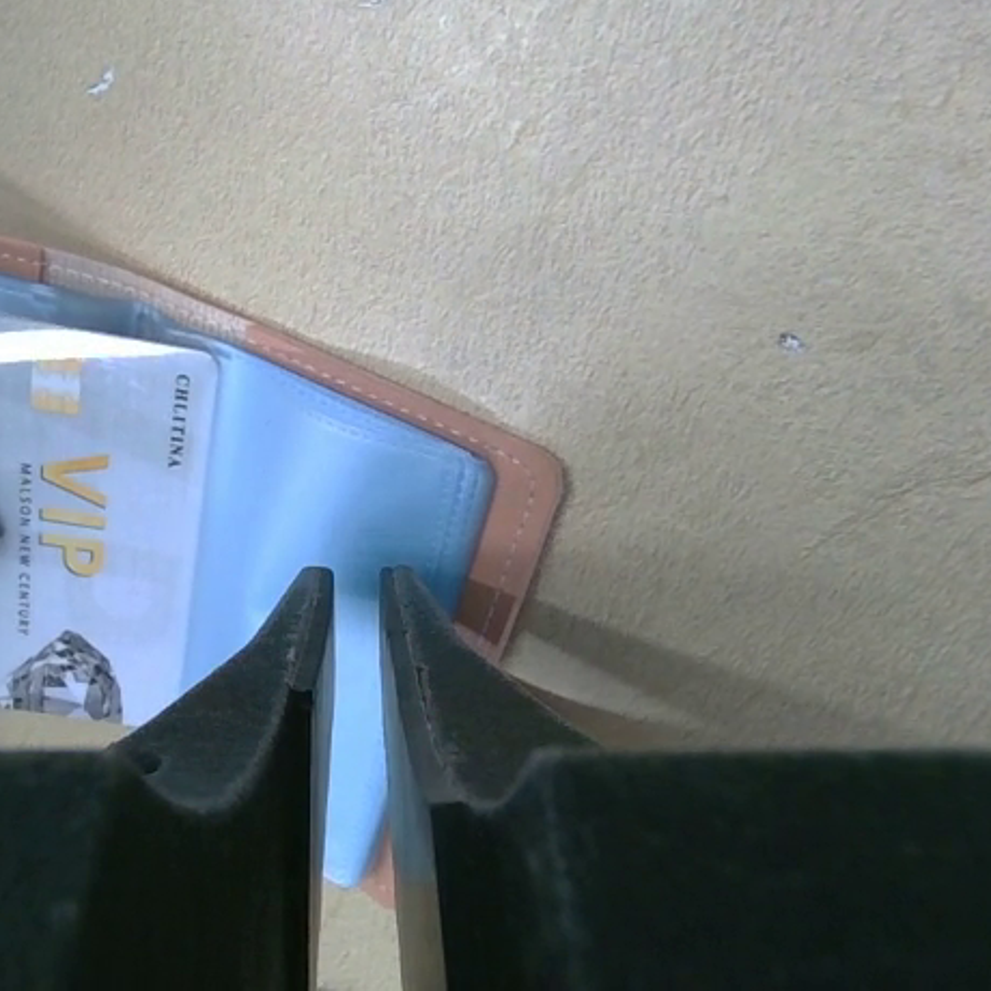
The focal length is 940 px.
The whitish credit card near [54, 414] — how far ahead of the fingertips along the approach axis? Give it in mm. Roughly is fine.

33

Relative to the TCP, is the whitish credit card off to the right? Answer yes or no.

No.

